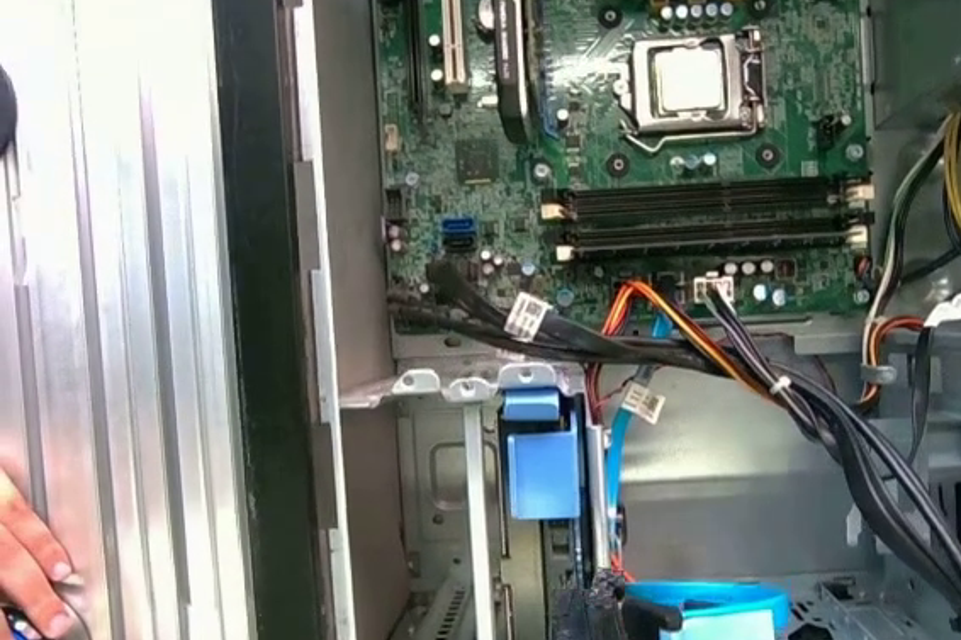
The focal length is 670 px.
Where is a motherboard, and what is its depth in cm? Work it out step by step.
Pixel: (613, 111)
Edge pixels: (382, 130), (866, 130)
Span in the image = 866 − 382 = 484 px
Real span ≈ 24.8 cm
Distance from the camera = focal length × real span ÷ span in the image = 670 × 24.8 ÷ 484 = 34.3 cm
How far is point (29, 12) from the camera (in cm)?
37.0
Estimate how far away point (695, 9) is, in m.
0.336
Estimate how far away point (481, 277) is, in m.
0.347
